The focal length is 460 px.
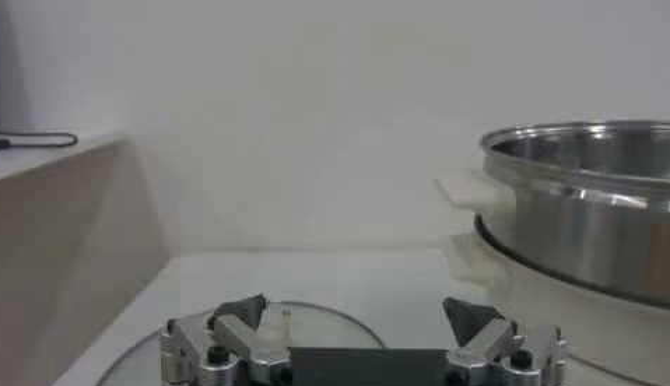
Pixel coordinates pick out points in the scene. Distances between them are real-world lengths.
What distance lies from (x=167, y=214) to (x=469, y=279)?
53.2 cm

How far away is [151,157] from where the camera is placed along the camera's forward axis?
27.89 inches

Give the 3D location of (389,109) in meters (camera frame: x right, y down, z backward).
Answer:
(0.080, -0.122, -0.680)

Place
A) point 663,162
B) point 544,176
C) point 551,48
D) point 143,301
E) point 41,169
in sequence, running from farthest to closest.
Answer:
point 41,169 → point 551,48 → point 143,301 → point 663,162 → point 544,176

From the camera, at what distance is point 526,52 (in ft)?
2.145

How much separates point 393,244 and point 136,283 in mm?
427

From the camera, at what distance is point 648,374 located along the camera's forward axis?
25.7cm

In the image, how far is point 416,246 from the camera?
72.0cm

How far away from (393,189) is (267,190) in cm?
19.3

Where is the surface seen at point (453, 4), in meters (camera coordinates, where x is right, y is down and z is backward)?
(0.166, -0.263, -0.645)

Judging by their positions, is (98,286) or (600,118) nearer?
(600,118)

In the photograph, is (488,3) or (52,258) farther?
(52,258)

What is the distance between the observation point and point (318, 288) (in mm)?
623

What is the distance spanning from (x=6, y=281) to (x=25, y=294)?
0.121ft

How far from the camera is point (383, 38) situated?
65.8cm

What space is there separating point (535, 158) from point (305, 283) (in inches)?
13.48

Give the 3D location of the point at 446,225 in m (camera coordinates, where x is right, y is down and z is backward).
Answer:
(0.173, 0.051, -0.714)

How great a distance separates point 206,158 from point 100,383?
0.354 meters

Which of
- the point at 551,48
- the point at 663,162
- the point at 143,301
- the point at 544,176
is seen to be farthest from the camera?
the point at 551,48

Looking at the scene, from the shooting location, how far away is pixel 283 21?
65.8 centimetres

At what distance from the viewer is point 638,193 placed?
0.829ft

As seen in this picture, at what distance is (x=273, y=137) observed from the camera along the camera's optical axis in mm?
695

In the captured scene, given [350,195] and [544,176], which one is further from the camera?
[350,195]
